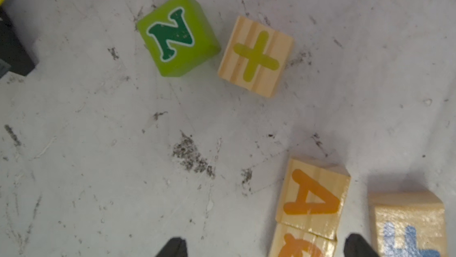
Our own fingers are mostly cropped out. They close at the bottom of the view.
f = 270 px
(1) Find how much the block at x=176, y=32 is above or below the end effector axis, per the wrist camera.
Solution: To line the gripper up with the block at x=176, y=32 in its own frame, it must move 5.4 centimetres up.
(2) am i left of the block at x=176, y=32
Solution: No.
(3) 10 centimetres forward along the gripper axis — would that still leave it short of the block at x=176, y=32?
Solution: No.
